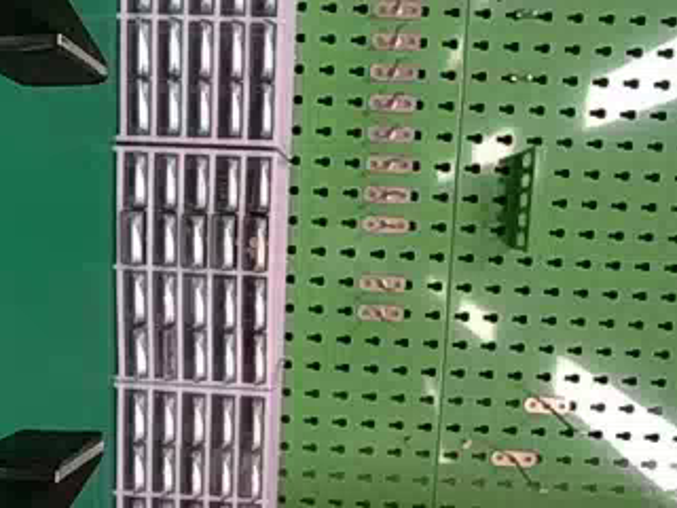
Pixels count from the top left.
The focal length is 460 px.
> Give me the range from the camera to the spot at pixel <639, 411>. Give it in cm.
Close to 79.0 cm.
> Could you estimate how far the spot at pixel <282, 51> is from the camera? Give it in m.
The spot at pixel <282, 51> sits about 0.633 m away.
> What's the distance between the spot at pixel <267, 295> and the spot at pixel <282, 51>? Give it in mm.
About 337 mm.
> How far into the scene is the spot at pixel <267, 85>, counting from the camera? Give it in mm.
The camera is 600 mm from the spot at pixel <267, 85>.
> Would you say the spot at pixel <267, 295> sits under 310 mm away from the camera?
Nope
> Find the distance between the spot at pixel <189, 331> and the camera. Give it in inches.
I'd estimate 24.9 in.
